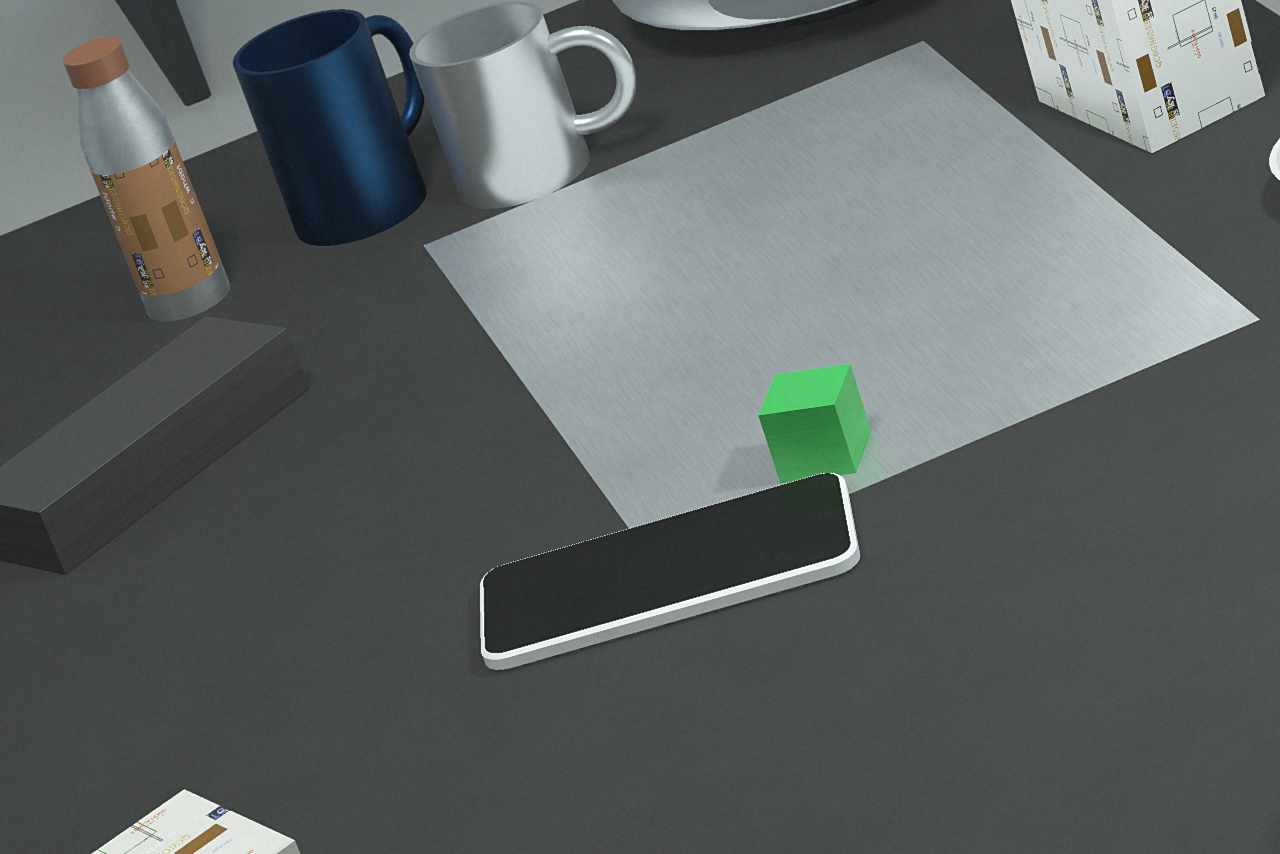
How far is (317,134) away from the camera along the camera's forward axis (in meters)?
2.066

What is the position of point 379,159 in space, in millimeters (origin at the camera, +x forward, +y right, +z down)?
(2082, -130, -134)

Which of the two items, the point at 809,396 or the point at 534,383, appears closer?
the point at 809,396

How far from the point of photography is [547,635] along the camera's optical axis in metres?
1.669

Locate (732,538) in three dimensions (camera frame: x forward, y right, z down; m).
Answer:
(1.694, 0.038, 0.045)

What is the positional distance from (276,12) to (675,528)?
353.6 centimetres

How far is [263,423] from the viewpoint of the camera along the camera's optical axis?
1.939m

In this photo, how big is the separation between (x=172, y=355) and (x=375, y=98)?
0.199 m

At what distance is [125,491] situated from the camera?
188.3 cm

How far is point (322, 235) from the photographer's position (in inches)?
82.54

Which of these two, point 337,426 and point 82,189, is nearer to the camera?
point 337,426

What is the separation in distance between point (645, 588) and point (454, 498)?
0.164 m

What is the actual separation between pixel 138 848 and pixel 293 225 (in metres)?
0.598

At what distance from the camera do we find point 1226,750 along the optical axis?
4.828 feet

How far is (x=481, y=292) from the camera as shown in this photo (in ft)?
6.543

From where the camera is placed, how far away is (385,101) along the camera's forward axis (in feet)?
6.836
